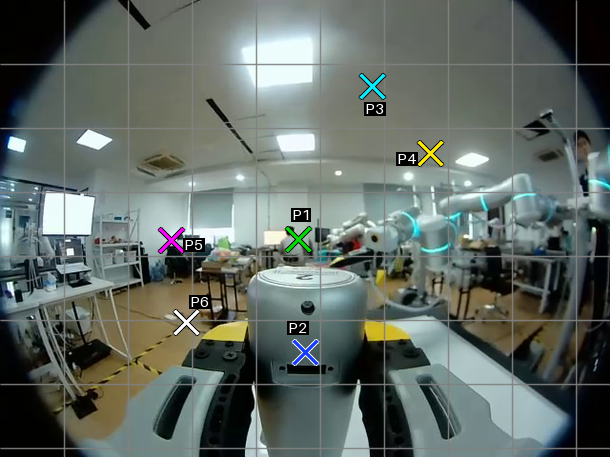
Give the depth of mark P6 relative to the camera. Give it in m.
2.07
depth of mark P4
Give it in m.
3.26
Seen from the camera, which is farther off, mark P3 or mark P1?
mark P1
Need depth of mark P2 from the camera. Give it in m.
0.07
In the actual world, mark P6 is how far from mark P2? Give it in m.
2.77
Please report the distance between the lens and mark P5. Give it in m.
4.55
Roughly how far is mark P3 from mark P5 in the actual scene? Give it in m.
5.58
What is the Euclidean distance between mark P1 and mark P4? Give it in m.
3.30
